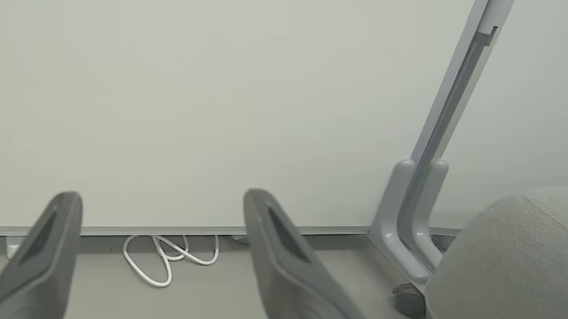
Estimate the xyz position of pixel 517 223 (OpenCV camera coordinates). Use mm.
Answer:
(296, 84, 640)

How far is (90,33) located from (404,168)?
0.651 m

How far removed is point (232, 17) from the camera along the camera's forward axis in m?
0.675

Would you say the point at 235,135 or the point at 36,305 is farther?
the point at 235,135

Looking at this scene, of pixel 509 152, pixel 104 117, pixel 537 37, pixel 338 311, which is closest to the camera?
pixel 338 311

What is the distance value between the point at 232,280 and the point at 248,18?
0.490 m

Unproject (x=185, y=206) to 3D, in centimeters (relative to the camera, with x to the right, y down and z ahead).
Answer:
(-18.2, 8.8, 80.8)

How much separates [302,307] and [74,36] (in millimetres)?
643

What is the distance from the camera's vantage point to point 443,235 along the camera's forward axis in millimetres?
1100

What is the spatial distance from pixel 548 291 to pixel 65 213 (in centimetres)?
60.8

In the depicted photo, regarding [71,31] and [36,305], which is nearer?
[36,305]

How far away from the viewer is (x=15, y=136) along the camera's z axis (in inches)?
24.72

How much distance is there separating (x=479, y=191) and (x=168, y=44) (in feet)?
2.502

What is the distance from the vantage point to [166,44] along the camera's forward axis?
655 mm

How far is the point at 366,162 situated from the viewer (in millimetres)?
911

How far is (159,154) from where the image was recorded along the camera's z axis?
0.737m

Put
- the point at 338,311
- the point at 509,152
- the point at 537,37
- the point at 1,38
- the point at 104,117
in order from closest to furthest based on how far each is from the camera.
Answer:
the point at 338,311
the point at 1,38
the point at 104,117
the point at 537,37
the point at 509,152

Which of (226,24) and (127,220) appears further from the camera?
(127,220)

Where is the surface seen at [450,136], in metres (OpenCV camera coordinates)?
(0.318, -0.045, 0.950)

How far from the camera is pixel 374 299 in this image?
3.005ft

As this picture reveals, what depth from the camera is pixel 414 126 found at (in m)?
0.908

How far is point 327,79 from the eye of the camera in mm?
787

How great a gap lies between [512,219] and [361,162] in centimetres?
30.5
